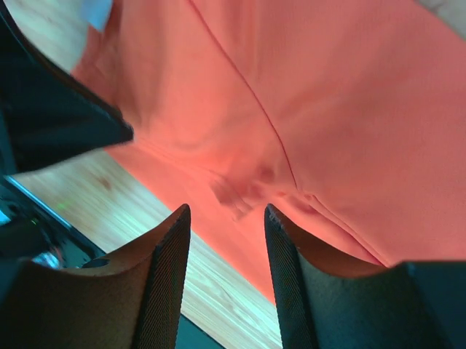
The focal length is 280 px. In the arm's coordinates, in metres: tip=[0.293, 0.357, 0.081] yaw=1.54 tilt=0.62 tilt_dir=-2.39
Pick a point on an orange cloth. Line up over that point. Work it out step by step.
Orange cloth: pixel (319, 109)
Spot straight below the gripper: (260, 177)
Gap right in the picture ≈ 0.032 m
Gap up in the picture ≈ 0.047 m
Picture right, in the arm's axes = (cos(yaw), sin(yaw)) = (cos(1.54), sin(1.54)) = (0.031, 1.000)
Picture up, in the arm's axes = (-sin(yaw), cos(yaw)) = (-1.000, 0.031)
Move = gap right × picture right + gap up × picture up = 0.032 × (0.031, 1.000) + 0.047 × (-1.000, 0.031) = (-0.046, 0.033) m
New position = tip + move = (0.293, 0.357) + (-0.046, 0.033) = (0.247, 0.390) m
Length of the move = √((-0.046)² + 0.033²) = 0.057 m
Already lined up (within 0.02 m)? 0.057 ≥ 0.02, so no
